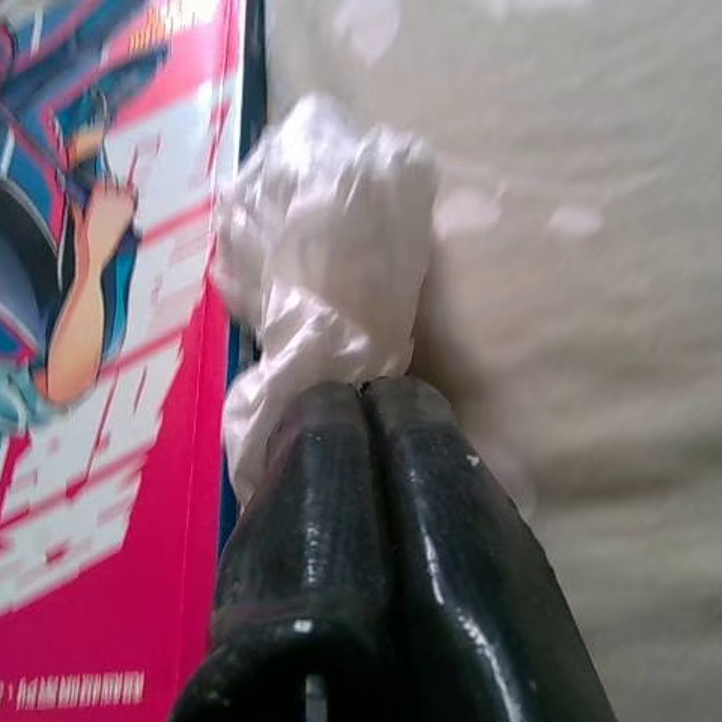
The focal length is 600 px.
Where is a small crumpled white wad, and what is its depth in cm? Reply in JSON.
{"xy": [334, 242], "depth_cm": 10.8}
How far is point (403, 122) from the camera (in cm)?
15.3
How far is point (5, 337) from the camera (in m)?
0.141
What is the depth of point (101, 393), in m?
0.128
